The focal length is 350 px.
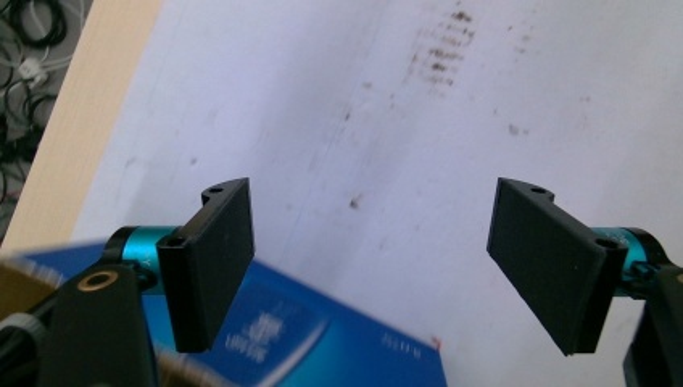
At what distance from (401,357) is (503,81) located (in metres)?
0.230

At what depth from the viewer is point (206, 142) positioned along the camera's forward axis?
0.322 m

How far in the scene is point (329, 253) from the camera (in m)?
0.305

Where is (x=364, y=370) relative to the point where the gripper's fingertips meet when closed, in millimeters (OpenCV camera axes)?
(4, 100, 98)

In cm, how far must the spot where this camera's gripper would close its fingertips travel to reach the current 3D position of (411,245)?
19.2

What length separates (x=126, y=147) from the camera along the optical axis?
33.4 cm

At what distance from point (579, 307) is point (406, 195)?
0.740ft

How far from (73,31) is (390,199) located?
4.306ft

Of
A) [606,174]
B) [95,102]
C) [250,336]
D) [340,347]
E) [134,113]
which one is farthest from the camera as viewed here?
[95,102]

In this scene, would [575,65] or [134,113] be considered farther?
[134,113]

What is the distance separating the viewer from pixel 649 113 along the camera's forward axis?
270 millimetres

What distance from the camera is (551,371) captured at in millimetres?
281

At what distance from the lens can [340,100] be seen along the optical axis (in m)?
0.304

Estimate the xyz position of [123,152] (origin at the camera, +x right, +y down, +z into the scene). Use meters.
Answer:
(-0.210, -0.040, 0.335)

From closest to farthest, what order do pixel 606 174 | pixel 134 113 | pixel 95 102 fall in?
pixel 606 174
pixel 134 113
pixel 95 102

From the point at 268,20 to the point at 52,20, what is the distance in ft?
4.066

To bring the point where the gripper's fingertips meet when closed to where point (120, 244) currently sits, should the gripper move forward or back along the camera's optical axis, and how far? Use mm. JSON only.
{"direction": "back", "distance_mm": 37}

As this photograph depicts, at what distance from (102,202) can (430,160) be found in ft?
1.028

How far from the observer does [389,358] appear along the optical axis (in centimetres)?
23.9

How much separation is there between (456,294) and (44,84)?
1408 millimetres

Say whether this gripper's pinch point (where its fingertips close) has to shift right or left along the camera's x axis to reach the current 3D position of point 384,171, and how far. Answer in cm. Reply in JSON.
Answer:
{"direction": "right", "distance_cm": 2.6}

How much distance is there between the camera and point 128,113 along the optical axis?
33.4 cm

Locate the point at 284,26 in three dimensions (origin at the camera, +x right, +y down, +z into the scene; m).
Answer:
(-0.051, -0.149, 0.311)

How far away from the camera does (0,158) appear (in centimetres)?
113.7

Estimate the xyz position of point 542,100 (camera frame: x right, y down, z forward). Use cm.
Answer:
(16.2, -7.5, 28.1)

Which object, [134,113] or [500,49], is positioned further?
[134,113]

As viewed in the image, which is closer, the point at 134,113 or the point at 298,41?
the point at 298,41
